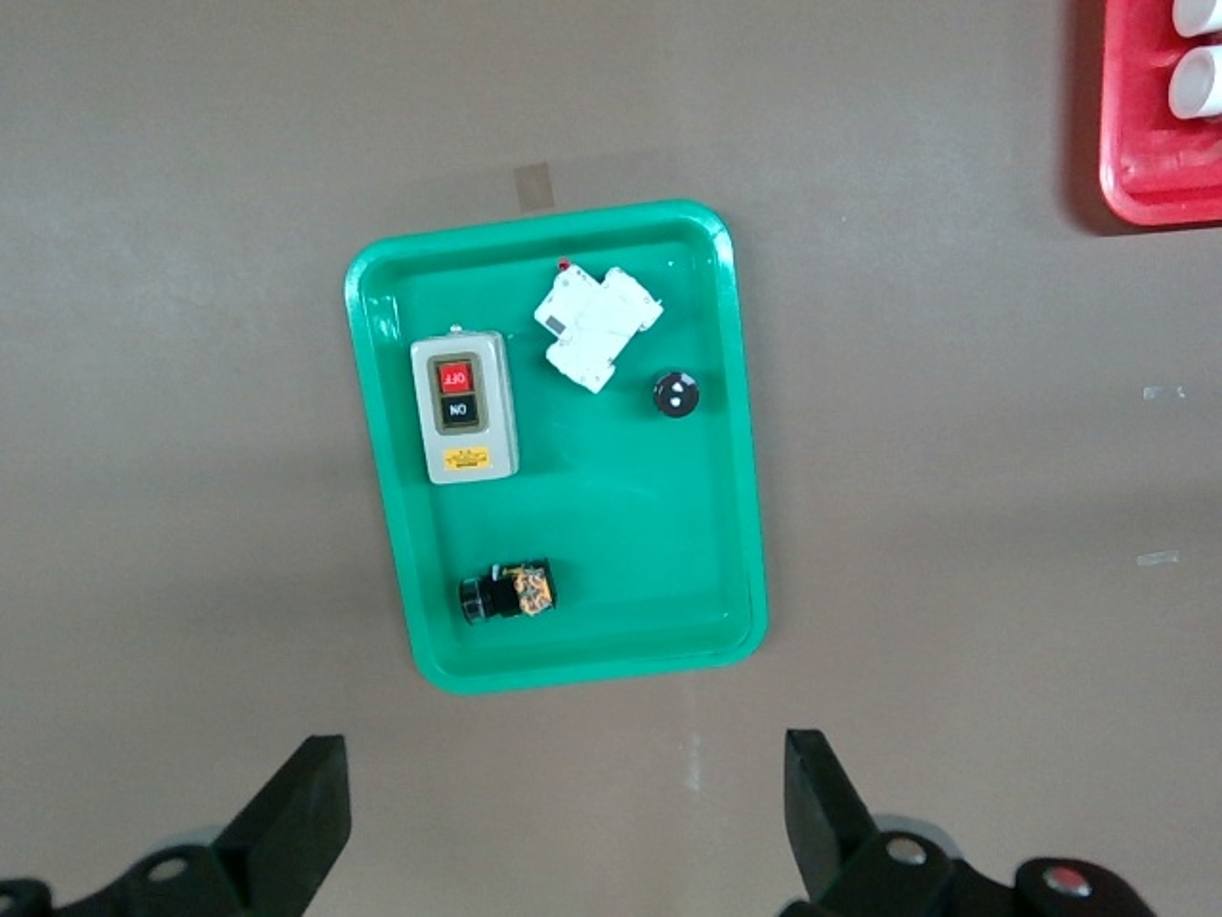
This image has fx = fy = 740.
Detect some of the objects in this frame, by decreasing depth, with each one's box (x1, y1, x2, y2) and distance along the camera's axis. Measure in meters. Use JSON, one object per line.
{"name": "green plastic tray", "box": [346, 201, 768, 693], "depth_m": 0.553}
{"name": "black cylindrical component", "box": [458, 560, 556, 623], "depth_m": 0.540}
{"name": "red plastic tray", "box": [1100, 0, 1222, 225], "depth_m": 0.502}
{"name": "white circuit breaker", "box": [535, 264, 663, 394], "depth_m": 0.493}
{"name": "white circuit breaker", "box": [411, 329, 517, 483], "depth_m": 0.486}
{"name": "black round button", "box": [653, 371, 699, 418], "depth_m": 0.486}

